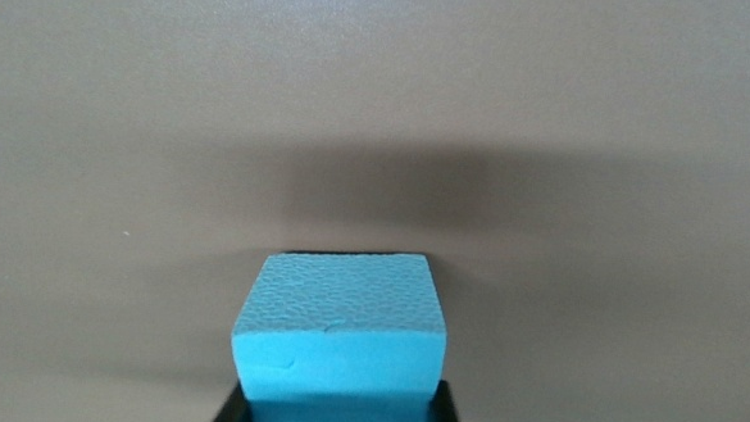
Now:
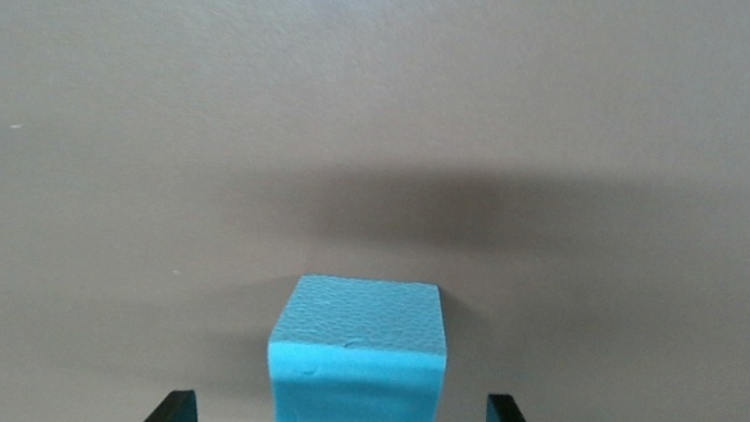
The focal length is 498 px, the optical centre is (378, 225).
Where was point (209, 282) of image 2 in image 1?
[170, 271]
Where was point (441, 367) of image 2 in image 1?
[440, 346]
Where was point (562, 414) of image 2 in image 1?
[569, 392]
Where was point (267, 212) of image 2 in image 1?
[230, 186]
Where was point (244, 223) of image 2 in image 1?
[205, 201]
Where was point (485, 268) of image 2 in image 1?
[478, 236]
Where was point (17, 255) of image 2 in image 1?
out of view
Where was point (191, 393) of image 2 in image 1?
on the gripper
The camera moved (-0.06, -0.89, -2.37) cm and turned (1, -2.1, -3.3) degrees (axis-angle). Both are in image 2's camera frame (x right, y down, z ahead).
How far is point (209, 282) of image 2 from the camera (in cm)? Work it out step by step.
Match in image 1: (170, 271)
Lens distortion: small
Corrected for the turn = (170, 271) rotated by (-1, 2.1, 3.3) degrees = (188, 268)
Disparity in x = 188 − 209 = -21 px
Pixels from centre = 188 − 378 = -190 px
Depth = (focal length × move right − pixels from centre × move ahead) / disparity = (498 × (-0.06) − (-190) × (-2.37)) / (-21) = (-29.88 − 450.3) / (-21) = -480.18 / (-21) = 22.9 cm
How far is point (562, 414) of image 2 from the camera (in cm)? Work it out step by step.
Match in image 1: (569, 392)
Lens distortion: small
Corrected for the turn = (569, 392) rotated by (-1, 2.1, 3.3) degrees = (581, 416)
Disparity in x = 581 − 562 = 19 px
Pixels from centre = 581 − 378 = 203 px
Depth = (focal length × move right − pixels from centre × move ahead) / disparity = (498 × (-0.06) − 203 × (-2.37)) / 19 = (-29.88 − (-481.11)) / 19 = 451.23 / 19 = 23.7 cm
